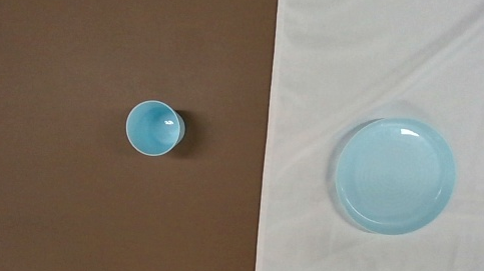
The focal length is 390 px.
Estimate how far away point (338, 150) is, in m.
0.61
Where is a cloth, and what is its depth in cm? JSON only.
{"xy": [426, 34], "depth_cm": 57.7}
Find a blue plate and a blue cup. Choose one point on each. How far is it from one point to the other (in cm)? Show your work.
Blue plate: pixel (397, 166), depth ≈ 60.6 cm
Blue cup: pixel (154, 126), depth ≈ 61.5 cm
Difference in the image plane ≈ 38.7 cm
Depth difference = 61.5 - 60.6 = 0.9 cm
Straight-line distance = √(difference in the image plane² + depth difference²) = √(38.7² + 0.9²) = 38.7 cm
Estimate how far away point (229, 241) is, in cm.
64.3
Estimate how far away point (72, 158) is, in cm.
63.2
